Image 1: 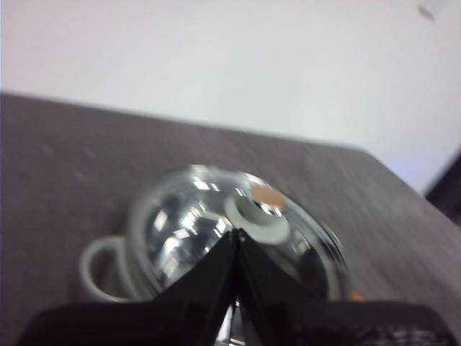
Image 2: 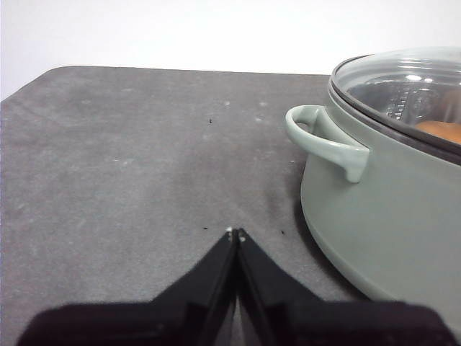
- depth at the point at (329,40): 725 mm
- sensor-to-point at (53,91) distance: 592 mm
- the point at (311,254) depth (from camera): 283 mm
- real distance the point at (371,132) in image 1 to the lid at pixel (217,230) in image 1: 948 mm
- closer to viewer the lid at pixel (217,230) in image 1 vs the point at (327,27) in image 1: The lid at pixel (217,230) in image 1
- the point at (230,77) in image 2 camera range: 707 mm
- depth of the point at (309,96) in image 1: 958 mm
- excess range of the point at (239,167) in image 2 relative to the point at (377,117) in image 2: 203 mm
